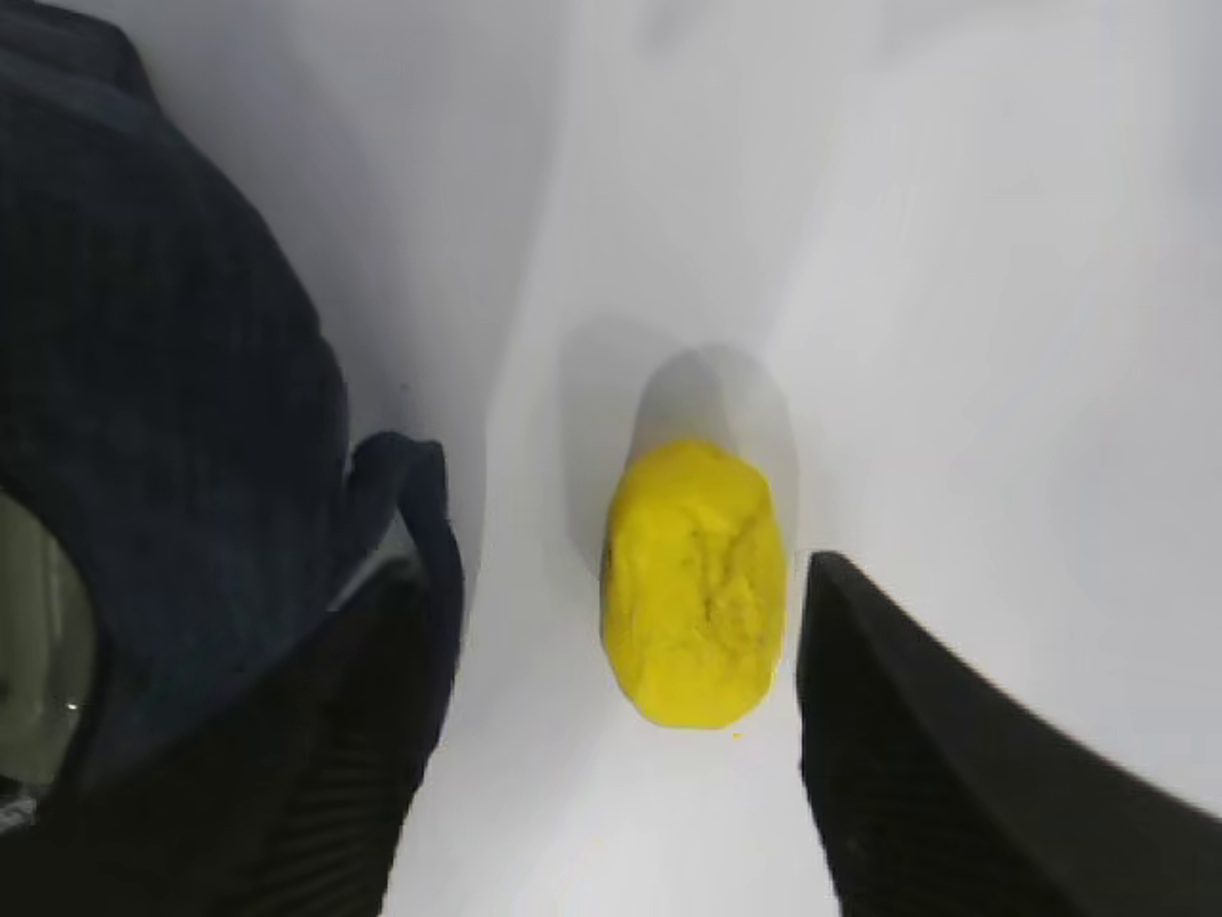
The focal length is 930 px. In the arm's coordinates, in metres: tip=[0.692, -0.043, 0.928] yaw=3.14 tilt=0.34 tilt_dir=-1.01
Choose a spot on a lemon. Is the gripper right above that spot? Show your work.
Lemon: pixel (697, 577)
Where the gripper would land: (683, 462)
Error right in the image ~ 0.005 m
Error up in the image ~ -0.025 m
Image right, in the arm's axes = (cos(yaw), sin(yaw)) = (cos(3.14), sin(3.14)) = (-1.000, 0.002)
Image up, in the arm's axes = (-sin(yaw), cos(yaw)) = (-0.002, -1.000)
Move = error right * image right + error up * image up = 0.005 * (-1.000, 0.002) + (-0.025) * (-0.002, -1.000) = (-0.005, 0.025) m
Goal = tip + move = (0.692, -0.043) + (-0.005, 0.025) = (0.687, -0.018) m
Length of the move = sqrt((-0.005)**2 + 0.025**2) = 0.025 m
Lined up (within 0.02 m)? 0.025 >= 0.02, so no
